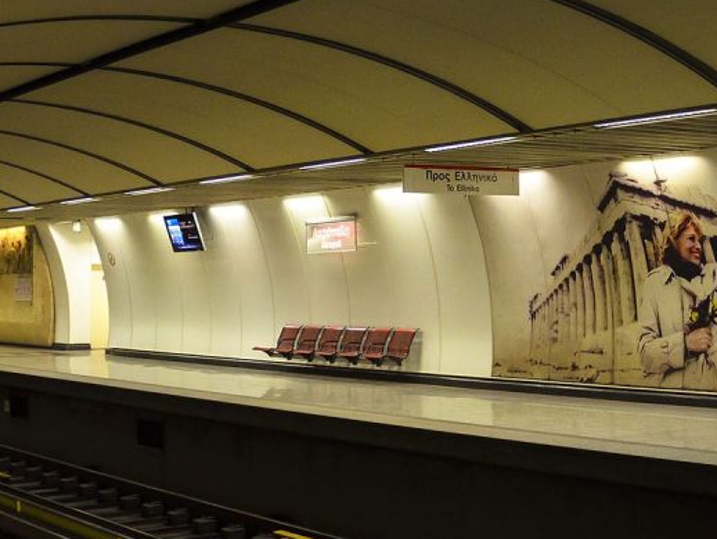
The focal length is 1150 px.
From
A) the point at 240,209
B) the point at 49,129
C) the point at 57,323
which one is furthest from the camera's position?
the point at 57,323

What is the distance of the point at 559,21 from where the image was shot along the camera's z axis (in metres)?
8.48

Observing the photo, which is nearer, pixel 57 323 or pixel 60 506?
pixel 60 506

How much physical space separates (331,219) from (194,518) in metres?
7.07

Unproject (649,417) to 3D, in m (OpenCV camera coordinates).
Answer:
(2.77, 1.41, 11.05)

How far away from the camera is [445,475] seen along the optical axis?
374 inches

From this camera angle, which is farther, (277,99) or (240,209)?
(240,209)

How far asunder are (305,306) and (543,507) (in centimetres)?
1053

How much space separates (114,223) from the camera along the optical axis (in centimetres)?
2317

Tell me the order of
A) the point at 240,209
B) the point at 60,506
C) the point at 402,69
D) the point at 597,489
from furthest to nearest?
the point at 240,209 → the point at 60,506 → the point at 402,69 → the point at 597,489

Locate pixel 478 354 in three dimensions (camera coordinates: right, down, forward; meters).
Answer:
(1.62, 1.14, 15.60)

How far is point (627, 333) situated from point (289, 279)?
22.9 feet

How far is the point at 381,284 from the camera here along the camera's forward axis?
1709 centimetres

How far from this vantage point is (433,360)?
643 inches

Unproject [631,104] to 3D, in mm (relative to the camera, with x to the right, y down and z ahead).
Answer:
(2294, -1383, 9637)

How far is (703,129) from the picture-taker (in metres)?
10.5

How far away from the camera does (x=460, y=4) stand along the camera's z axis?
8540mm

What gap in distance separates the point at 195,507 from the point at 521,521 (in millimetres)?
4076

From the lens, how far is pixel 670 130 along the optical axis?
34.7 ft

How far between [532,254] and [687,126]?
14.9 feet

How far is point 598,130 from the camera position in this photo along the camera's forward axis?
10.7 metres

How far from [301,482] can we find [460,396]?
3266mm

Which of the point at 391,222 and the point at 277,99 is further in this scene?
the point at 391,222
